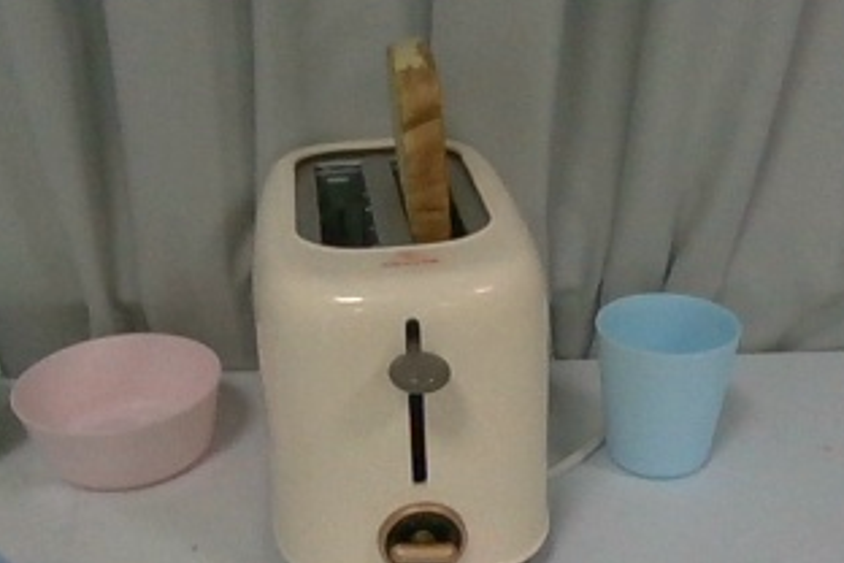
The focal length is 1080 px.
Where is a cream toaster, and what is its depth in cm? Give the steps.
Pixel: (399, 345)
Edge pixels: (261, 365), (547, 365)
Apparent span = 547 - 261 = 286 px
Physical span ≈ 12.7 cm
Distance from the camera = focal length · physical span / apparent span = 1080 · 12.7 / 286 = 48.0 cm
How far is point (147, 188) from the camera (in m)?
0.63
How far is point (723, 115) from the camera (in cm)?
61.2
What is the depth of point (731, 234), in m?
0.66
